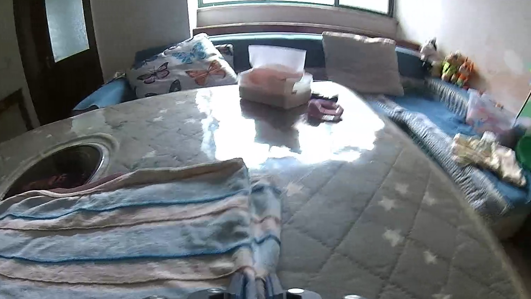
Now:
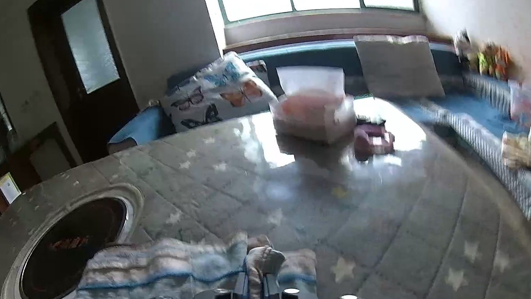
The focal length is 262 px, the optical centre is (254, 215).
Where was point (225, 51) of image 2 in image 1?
[195, 32]
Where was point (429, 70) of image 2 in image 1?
[391, 70]
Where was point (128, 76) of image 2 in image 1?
[98, 47]
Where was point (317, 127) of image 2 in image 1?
[277, 95]
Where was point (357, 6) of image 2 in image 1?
[331, 3]
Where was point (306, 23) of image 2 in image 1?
[279, 13]
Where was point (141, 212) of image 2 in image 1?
[118, 153]
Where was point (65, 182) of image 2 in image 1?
[37, 136]
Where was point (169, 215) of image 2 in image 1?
[146, 153]
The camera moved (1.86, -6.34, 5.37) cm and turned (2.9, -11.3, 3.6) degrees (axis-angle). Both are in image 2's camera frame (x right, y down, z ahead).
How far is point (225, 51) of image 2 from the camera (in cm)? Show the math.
Match in image 1: (195, 32)
Lens distortion: too large to triangulate
Depth ≈ 183.7 cm
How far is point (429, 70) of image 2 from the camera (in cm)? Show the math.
Match in image 1: (391, 70)
Lens distortion: too large to triangulate
Depth ≈ 131.2 cm
